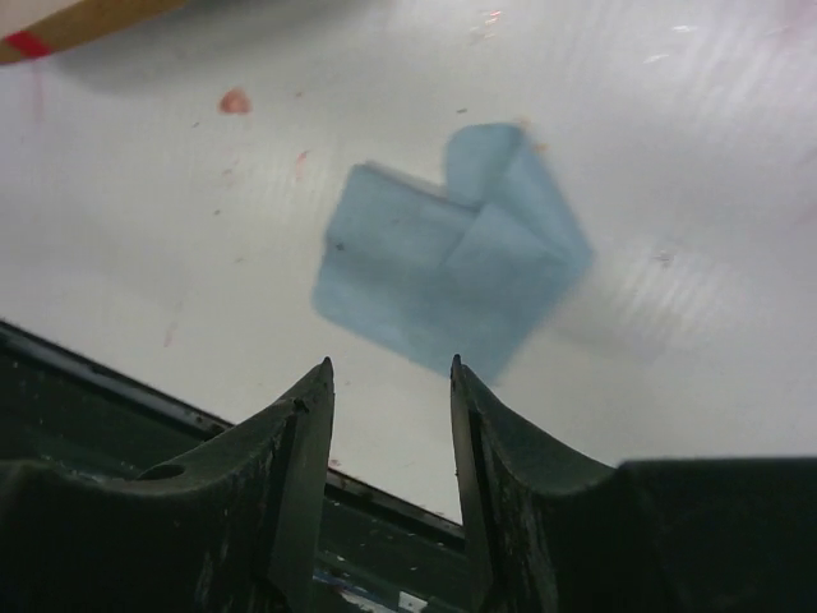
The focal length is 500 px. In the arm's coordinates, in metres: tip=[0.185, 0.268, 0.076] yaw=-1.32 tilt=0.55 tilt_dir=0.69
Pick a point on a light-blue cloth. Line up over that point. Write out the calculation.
Light-blue cloth: pixel (432, 277)
Going straight down, the gripper lands at: (436, 299)
Error right in the picture ≈ -0.002 m
Error up in the picture ≈ 0.010 m
Picture right, in the arm's axes = (cos(yaw), sin(yaw)) = (cos(-1.32), sin(-1.32)) = (0.248, -0.969)
Picture up, in the arm's axes = (-sin(yaw), cos(yaw)) = (0.969, 0.248)
Move = error right · picture right + error up · picture up = -0.002 · (0.248, -0.969) + 0.010 · (0.969, 0.248) = (0.009, 0.004) m
Target = tip + move = (0.185, 0.268) + (0.009, 0.004) = (0.194, 0.272) m
Distance to move = √(0.009² + 0.004²) = 0.010 m
Already lined up (within 0.02 m)? 0.010 < 0.02, so yes
